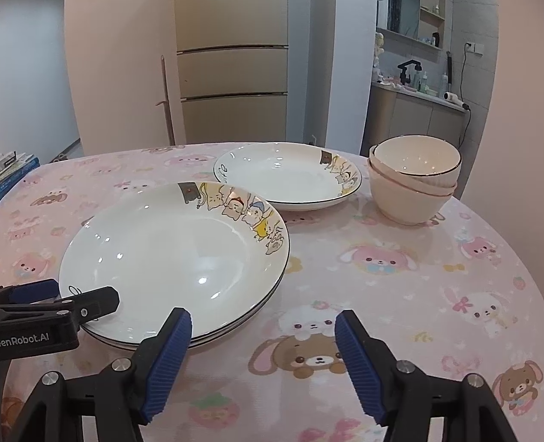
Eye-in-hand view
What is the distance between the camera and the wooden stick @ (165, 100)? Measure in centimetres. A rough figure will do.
It's about 134 centimetres away.
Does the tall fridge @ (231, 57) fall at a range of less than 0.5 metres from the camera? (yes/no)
No.
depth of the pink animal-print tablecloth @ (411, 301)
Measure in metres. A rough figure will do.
Somewhere near 0.21 metres.
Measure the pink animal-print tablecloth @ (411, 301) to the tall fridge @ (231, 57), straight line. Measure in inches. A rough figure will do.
They're about 48 inches apart.
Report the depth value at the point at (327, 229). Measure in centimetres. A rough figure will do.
About 29 centimetres from the camera.
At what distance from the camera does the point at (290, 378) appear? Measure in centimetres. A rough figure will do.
About 16 centimetres.
